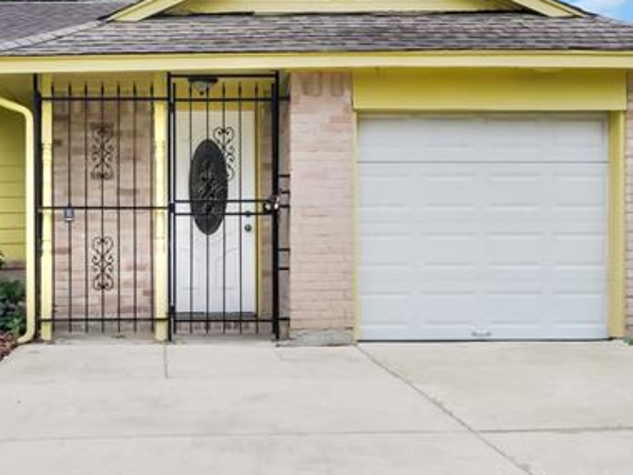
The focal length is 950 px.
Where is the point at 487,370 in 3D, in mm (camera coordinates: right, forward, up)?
(1360, 8075, -1082)

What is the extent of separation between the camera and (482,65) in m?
9.30

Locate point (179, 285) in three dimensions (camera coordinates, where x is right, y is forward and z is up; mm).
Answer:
(-1587, 10752, -550)

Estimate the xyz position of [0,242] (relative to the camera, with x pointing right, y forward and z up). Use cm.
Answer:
(-401, 1163, -7)

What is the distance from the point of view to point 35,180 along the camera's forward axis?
9618 mm

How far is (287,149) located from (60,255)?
278cm

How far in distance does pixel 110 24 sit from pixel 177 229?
241 cm

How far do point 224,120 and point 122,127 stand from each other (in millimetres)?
1163

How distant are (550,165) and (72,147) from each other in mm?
5108

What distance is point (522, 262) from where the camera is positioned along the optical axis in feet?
32.5

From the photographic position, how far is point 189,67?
29.8 feet

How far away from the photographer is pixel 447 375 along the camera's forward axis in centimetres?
781

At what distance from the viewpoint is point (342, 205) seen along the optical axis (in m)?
9.40

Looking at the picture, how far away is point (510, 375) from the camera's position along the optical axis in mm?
7825

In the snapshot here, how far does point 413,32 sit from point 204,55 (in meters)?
2.26

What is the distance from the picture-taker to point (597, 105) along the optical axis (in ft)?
32.2

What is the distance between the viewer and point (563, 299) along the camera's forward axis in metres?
10.0

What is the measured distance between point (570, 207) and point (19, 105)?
5.77m
